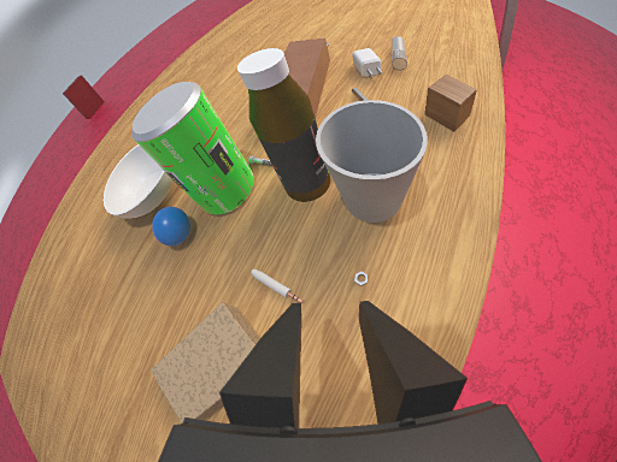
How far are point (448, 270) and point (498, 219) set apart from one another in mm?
71

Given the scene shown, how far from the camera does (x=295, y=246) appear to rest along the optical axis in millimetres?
238

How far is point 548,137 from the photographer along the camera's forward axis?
977 millimetres

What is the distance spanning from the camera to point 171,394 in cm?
17.6

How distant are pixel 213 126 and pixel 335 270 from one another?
150mm

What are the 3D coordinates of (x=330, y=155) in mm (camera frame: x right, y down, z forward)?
(17, -56, 202)

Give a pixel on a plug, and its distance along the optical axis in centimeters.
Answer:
[275, 285], 21.8 centimeters

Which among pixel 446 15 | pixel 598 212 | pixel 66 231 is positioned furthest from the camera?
pixel 598 212

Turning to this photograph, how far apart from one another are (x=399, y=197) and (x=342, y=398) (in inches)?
6.08

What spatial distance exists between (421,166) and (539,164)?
1.20 metres

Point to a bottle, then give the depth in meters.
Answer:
(285, 124), 0.170 meters

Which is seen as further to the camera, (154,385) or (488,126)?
(488,126)

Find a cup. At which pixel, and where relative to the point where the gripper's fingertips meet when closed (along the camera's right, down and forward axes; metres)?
[371,152], offset (0.043, -0.111, 0.084)

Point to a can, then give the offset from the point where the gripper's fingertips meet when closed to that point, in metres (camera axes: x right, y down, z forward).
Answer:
(194, 148), offset (-0.097, -0.105, 0.044)

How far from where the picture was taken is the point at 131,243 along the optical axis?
28.5cm

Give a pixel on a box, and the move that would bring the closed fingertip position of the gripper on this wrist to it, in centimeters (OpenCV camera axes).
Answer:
[205, 362], offset (-9.0, 5.7, 3.8)

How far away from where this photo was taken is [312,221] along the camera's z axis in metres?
0.24

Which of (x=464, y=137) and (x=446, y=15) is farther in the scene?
(x=446, y=15)

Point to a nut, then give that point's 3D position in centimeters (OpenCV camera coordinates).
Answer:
(359, 274), at (4.0, 3.4, 21.2)

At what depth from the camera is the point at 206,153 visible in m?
0.20

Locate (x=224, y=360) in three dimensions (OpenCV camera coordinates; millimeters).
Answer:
(-61, 95, 181)

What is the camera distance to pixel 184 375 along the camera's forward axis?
0.594 feet

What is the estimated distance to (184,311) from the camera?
0.766ft
